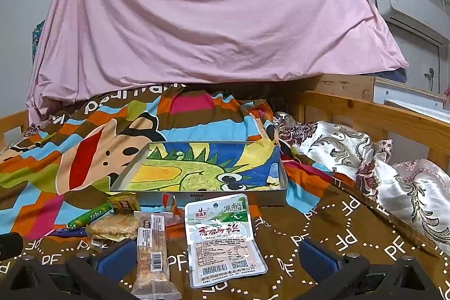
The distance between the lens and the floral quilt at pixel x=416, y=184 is 29 cm.
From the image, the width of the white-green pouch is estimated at 10 cm.
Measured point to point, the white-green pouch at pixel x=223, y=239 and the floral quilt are 31 cm apart.
